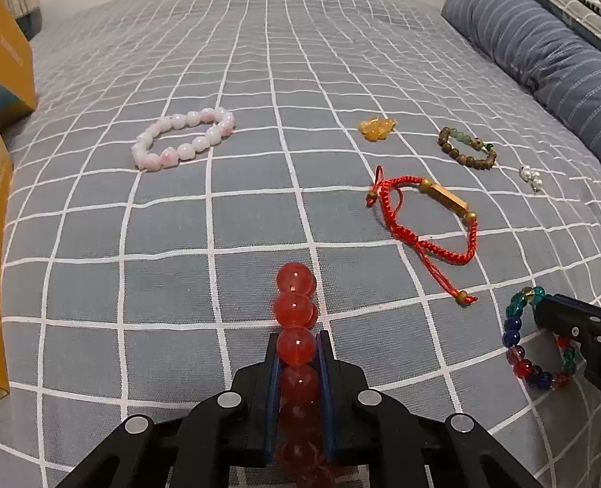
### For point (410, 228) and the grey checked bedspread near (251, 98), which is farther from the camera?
The grey checked bedspread near (251, 98) sits farther back.

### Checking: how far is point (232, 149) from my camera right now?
It's roughly 7.5 inches from the lens.

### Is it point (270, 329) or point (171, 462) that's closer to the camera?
Point (171, 462), by the look of it.

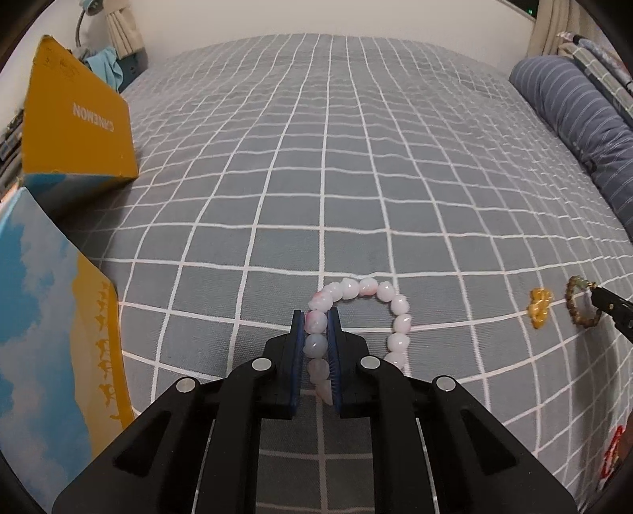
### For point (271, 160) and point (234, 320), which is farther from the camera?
Point (271, 160) sits farther back.

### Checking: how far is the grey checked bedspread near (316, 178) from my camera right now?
It's roughly 8.3 inches from the lens.

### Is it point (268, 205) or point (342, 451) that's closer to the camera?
Point (342, 451), by the look of it.

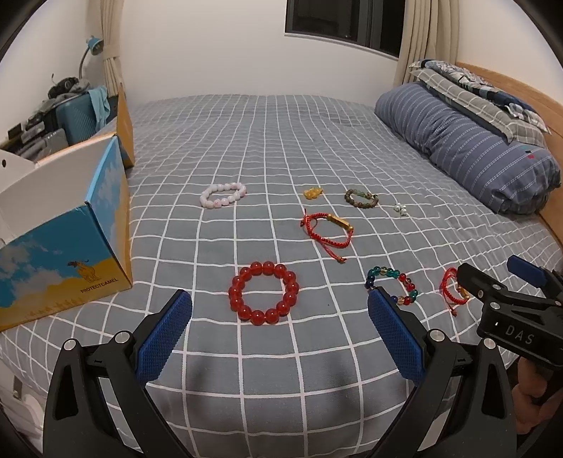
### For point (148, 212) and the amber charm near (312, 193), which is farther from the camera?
The amber charm near (312, 193) sits farther back.

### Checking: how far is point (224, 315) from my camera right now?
It's roughly 7.6 inches from the lens.

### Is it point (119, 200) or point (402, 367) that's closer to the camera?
Point (402, 367), by the look of it.

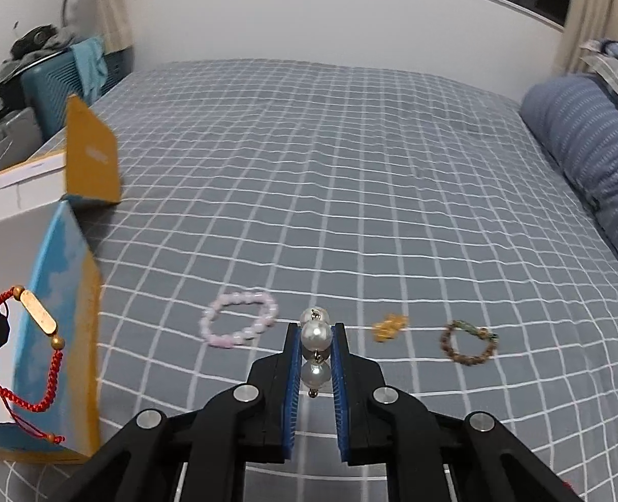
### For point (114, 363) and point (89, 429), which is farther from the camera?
Point (114, 363) sits farther back.

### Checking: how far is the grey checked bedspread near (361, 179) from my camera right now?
It's roughly 20.4 inches from the lens.

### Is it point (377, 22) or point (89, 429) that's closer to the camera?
Point (89, 429), by the look of it.

